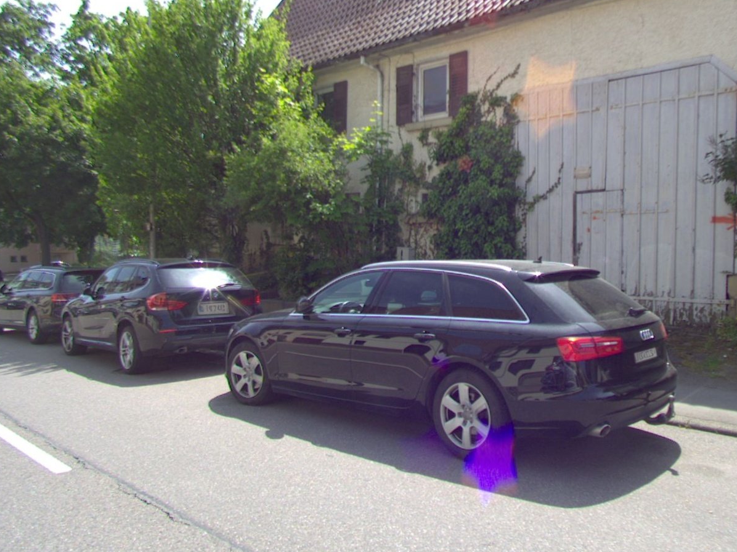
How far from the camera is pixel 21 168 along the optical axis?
30.7 m

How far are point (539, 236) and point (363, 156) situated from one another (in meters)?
3.37

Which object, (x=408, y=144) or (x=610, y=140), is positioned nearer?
(x=610, y=140)

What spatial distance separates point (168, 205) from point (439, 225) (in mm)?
7474

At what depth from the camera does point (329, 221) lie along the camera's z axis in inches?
440

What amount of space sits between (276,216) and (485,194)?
150 inches

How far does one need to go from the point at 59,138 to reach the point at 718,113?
100 feet

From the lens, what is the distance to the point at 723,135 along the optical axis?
7.86 m

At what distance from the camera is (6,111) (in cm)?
3247

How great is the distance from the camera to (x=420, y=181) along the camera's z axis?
1209 centimetres

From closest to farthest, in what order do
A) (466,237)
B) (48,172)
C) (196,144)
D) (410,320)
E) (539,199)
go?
(410,320) → (539,199) → (466,237) → (196,144) → (48,172)

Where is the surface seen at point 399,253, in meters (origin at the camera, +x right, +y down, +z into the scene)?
(0.64, -0.44, 12.16)

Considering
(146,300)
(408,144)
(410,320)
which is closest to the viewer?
(410,320)

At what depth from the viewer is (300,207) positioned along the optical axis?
36.0 feet

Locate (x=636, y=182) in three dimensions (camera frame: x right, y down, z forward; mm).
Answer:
(4036, -1361, 8781)

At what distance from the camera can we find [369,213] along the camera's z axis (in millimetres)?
13136

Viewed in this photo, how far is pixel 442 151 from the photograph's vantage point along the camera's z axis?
11.4 meters

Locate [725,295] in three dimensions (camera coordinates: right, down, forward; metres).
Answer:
(4.92, 0.27, 7.96)

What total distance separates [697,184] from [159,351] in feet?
24.8

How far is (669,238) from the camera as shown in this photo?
27.8 feet

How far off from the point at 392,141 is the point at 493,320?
8.78 metres

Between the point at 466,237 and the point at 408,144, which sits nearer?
the point at 466,237

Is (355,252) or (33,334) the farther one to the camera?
(33,334)
